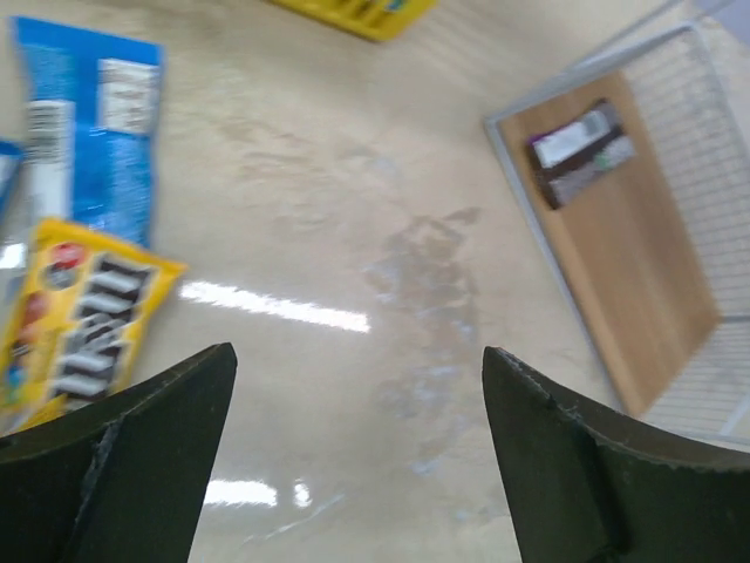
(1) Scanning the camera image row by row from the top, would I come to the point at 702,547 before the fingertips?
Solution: no
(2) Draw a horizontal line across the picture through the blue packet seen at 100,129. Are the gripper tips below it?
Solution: yes
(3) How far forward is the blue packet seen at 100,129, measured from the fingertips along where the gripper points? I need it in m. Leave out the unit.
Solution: 0.130
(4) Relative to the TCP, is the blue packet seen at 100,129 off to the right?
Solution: no
